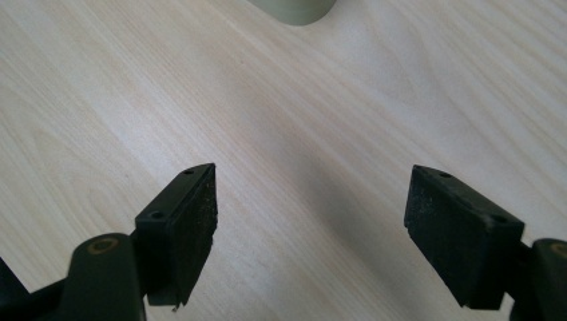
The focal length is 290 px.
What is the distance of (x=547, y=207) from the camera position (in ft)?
0.465

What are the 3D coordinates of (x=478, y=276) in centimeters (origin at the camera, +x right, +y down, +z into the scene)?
(4.6, 2.7, 6.7)

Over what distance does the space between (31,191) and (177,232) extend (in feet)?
0.549

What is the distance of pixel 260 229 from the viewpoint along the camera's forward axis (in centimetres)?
15.8

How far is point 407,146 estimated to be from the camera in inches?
5.91

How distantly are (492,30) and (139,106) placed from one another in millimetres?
194

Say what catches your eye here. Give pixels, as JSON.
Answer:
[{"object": "dish", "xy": [294, 11]}]

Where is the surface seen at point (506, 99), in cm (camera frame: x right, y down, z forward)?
(11.3, -3.1, 14.5)

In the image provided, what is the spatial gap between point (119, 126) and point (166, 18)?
6.8 centimetres

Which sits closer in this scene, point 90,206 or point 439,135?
point 439,135

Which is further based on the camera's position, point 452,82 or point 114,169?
point 114,169

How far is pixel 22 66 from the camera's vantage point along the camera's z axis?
177mm

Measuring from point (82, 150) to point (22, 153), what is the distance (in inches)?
1.59

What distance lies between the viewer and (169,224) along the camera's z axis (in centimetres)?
6.5

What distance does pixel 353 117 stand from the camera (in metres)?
0.154

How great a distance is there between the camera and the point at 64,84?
174 mm

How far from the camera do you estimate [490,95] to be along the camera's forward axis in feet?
0.480
